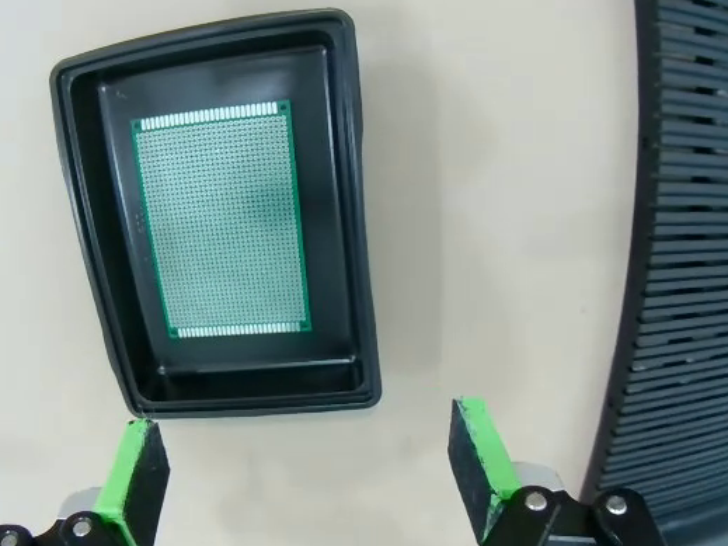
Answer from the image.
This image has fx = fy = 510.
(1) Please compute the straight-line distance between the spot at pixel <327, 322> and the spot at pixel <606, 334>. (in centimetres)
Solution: 16.7 centimeters
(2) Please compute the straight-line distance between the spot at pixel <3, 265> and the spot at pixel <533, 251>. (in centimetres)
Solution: 30.2 centimeters
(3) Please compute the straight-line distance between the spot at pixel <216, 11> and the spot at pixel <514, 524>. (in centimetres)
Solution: 23.4 centimeters
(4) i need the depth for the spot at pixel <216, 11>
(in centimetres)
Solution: 21.2 centimeters
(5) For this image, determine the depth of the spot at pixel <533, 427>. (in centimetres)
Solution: 30.3 centimeters
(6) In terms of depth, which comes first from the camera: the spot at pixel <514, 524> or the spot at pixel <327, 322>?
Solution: the spot at pixel <514, 524>
